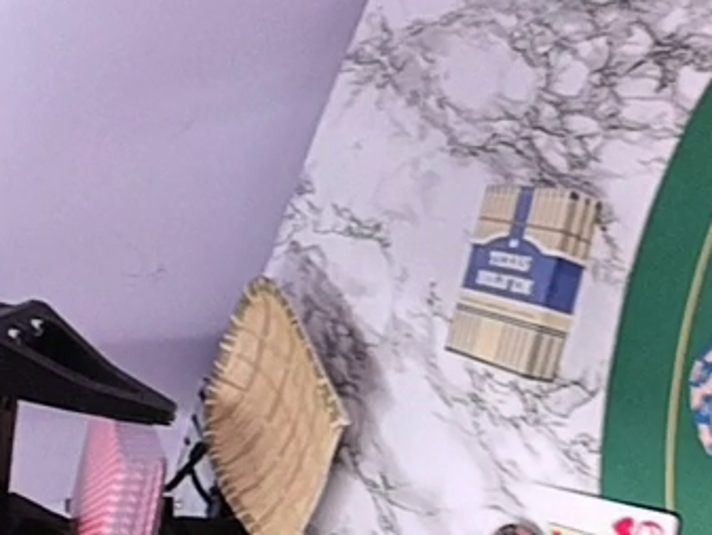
Question: Which one is deeper in the image, point (677,434) or point (656,185)?
Answer: point (656,185)

Question: Which one is deeper in the image, point (134,318) or point (577,360)?
Answer: point (134,318)

Question: Which one is deeper in the image, point (142,392) or point (512,519)?
Answer: point (512,519)

Question: How far is point (675,514) from where the picture was taken? Use millimeters.
Answer: 254

